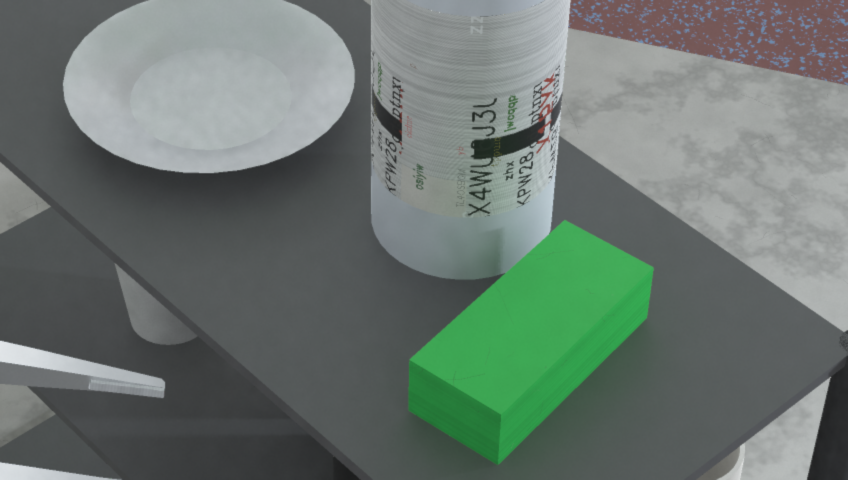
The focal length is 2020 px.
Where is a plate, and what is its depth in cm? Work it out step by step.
Location: (208, 83)
Opposite edges: (63, 86), (353, 86)
Span in pixels = 353 - 63 = 290 px
Physical span ≈ 14.7 cm
Distance from the camera = focal length · physical span / span in pixels = 2020 · 14.7 / 290 = 102.4 cm
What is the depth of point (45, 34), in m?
1.08
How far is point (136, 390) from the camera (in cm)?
89.3
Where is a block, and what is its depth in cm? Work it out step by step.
Location: (529, 341)
Opposite edges: (485, 292), (577, 386)
Span in pixels = √((577 - 485)² + (386 - 292)²) = 132 px
Physical span ≈ 5.9 cm
Distance from the camera = focal length · physical span / span in pixels = 2020 · 5.9 / 132 = 90.3 cm
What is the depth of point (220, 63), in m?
1.06
